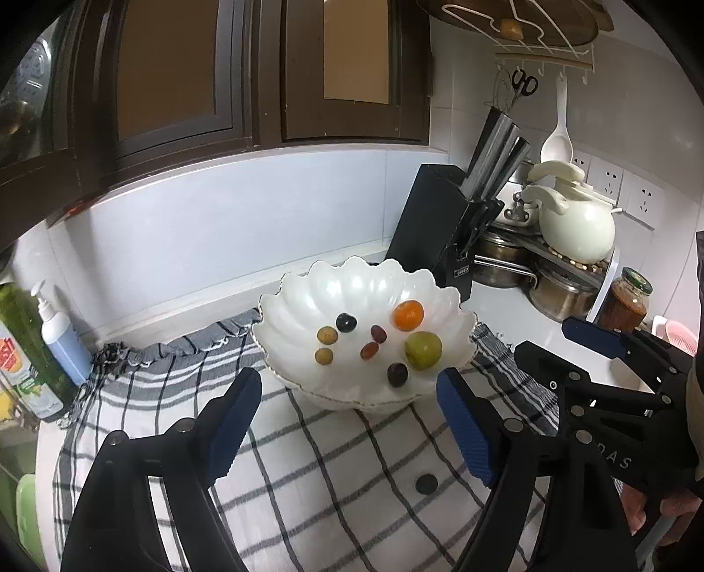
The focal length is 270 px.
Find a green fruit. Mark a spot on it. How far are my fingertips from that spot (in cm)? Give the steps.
Where the fingertips would meet: pixel (348, 369), depth: about 13.1 cm
Green fruit: pixel (423, 346), depth: about 31.2 cm
Forward = object depth - fingertip depth = 31.2 - 13.1 = 18.1 cm
Right of the fingertips: about 9.0 cm
Down from the fingertips: about 2.2 cm
Total distance = sqrt(forward^2 + right^2 + down^2) = sqrt(18.1^2 + 9.0^2 + 2.2^2) = 20.3 cm
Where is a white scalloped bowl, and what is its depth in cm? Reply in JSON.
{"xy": [309, 302], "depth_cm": 41.7}
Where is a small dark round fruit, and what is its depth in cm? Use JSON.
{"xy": [397, 372], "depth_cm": 30.6}
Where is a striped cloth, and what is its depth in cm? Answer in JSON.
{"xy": [319, 489], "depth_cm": 21.5}
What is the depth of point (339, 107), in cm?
41.6
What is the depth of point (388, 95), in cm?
46.8
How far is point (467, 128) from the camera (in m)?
0.50
